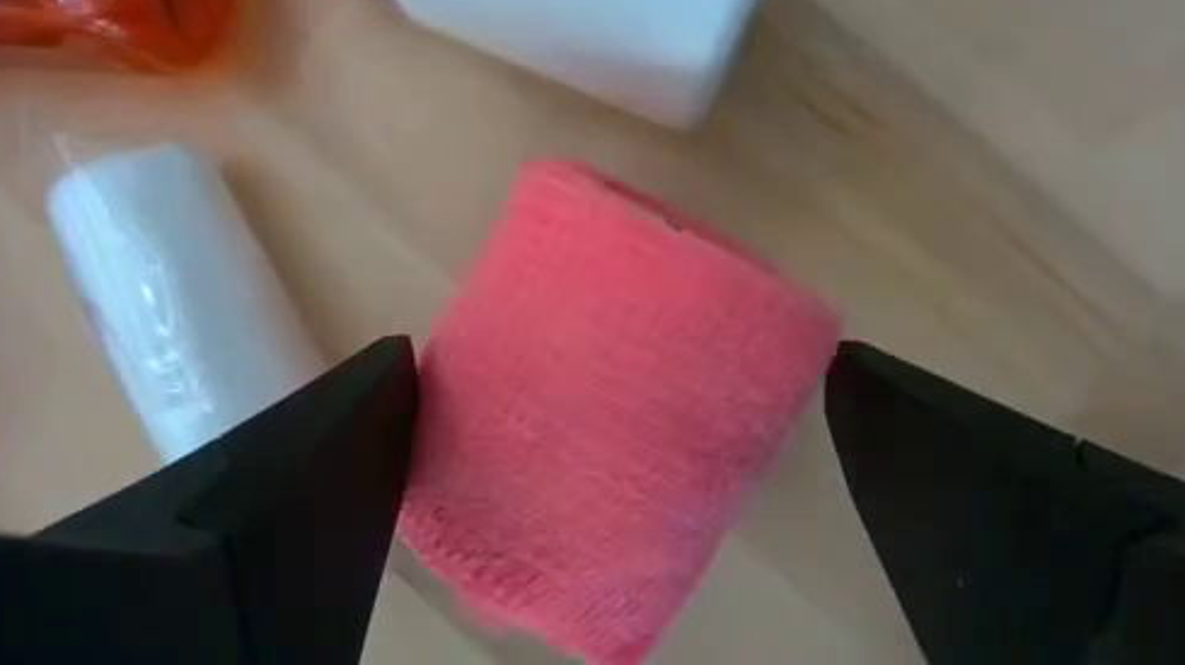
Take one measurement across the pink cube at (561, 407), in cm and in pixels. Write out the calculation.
True span ≈ 4.5 cm
Endpoints: (431, 332), (736, 509)
Span in pixels = √((736 − 431)² + (509 − 332)²) = 353 px
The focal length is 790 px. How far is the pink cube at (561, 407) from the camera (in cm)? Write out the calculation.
Distance from the camera = focal length × true span ÷ span in pixels = 790 × 4.5 ÷ 353 = 10.1 cm
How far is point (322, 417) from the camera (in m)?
0.08
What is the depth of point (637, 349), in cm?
9.4
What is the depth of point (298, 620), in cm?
6.9
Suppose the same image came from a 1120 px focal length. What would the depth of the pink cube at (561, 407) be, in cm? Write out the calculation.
Distance from the camera = focal length × true span ÷ span in pixels = 1120 × 4.5 ÷ 353 = 14.3 cm
